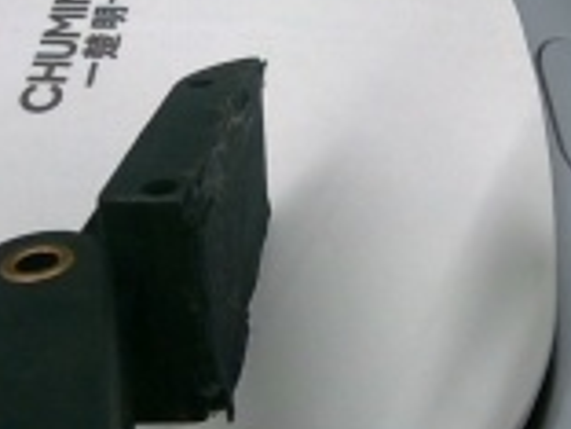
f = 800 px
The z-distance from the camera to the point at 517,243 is 5 inches.
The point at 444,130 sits 5 inches from the camera.
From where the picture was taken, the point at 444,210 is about 5 inches away.
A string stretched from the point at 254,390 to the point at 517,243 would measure 2 inches.
